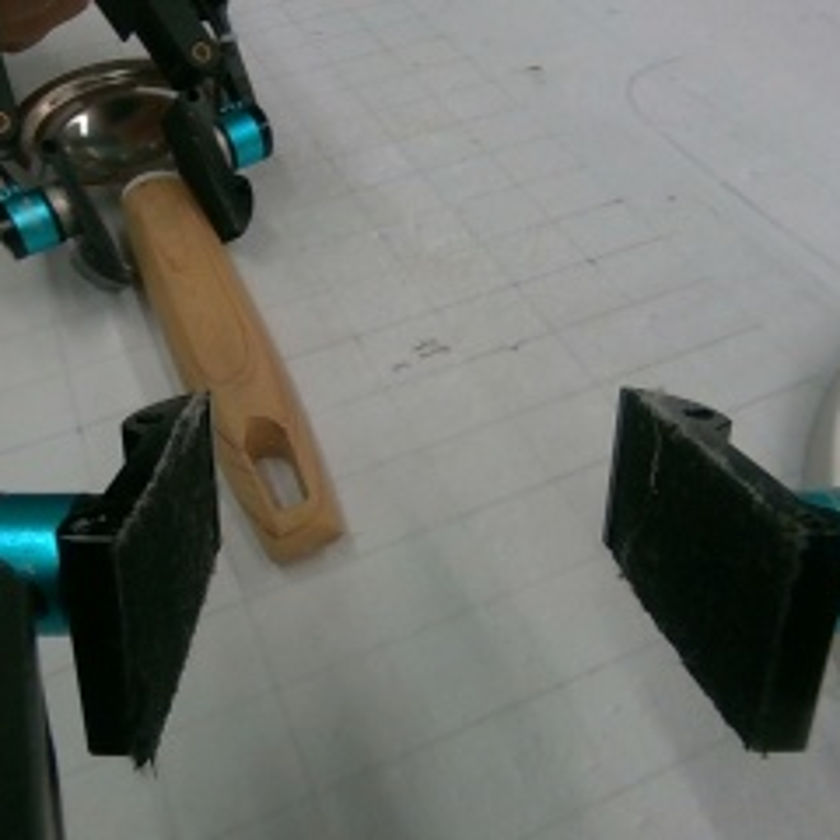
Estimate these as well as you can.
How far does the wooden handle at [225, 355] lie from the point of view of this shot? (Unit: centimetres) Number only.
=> 17.4
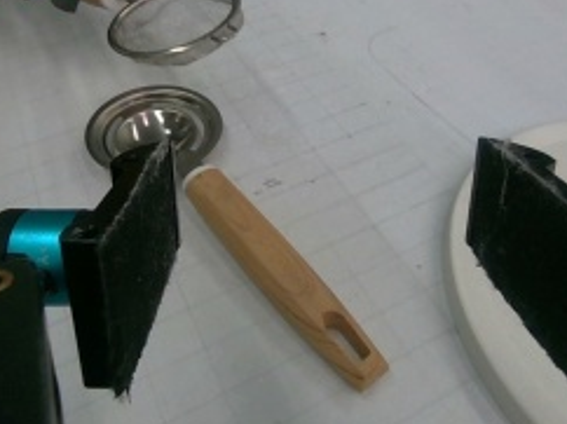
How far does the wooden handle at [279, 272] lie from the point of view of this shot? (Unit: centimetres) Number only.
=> 21.0
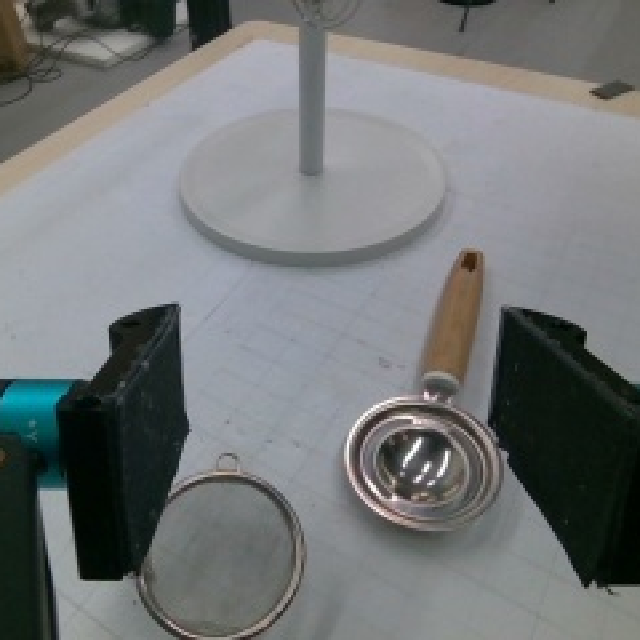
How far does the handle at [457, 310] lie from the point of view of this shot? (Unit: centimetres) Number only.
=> 33.6
